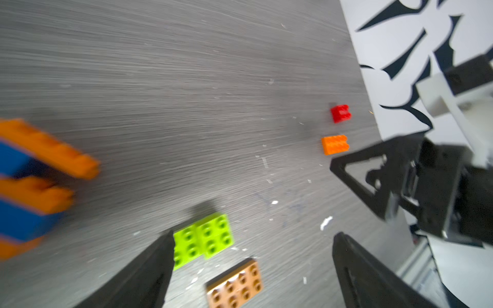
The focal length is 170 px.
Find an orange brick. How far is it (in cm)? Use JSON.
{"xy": [50, 151], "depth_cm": 13.1}
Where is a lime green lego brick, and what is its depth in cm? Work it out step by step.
Position in the image: (214, 234)
Edge pixels: (199, 240), (230, 229)
Apparent size = √((230 - 199)² + (240 - 229)²) = 33 px
True size ≈ 3.3 cm
Depth = focal length × true size / apparent size = 170 × 3.3 / 33 = 17.0 cm
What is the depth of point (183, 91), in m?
0.224
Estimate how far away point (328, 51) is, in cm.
42.3
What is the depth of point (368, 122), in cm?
45.1
